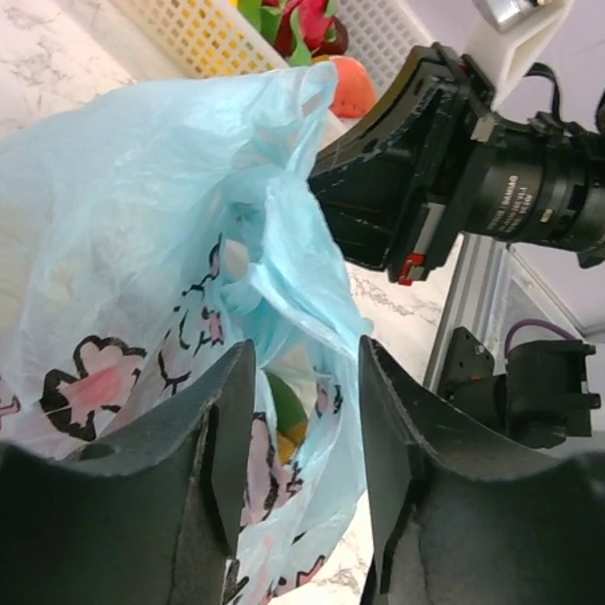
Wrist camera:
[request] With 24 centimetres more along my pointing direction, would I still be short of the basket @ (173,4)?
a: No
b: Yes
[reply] b
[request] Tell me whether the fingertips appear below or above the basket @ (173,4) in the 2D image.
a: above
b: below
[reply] b
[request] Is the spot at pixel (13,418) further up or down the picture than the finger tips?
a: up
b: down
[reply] b
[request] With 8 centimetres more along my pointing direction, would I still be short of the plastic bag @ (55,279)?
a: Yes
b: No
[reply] b
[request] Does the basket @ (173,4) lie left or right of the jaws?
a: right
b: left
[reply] b
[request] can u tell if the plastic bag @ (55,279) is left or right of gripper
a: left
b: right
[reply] a
